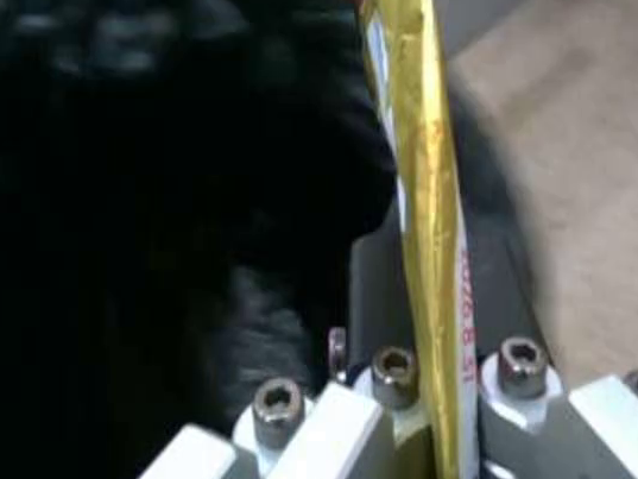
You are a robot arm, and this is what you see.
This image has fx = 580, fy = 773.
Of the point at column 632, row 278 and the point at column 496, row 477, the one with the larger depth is the point at column 632, row 278.
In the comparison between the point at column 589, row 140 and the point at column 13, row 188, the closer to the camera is the point at column 13, row 188.
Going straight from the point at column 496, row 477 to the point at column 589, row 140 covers 68.0 cm.
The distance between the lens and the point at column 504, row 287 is 11.0 cm.
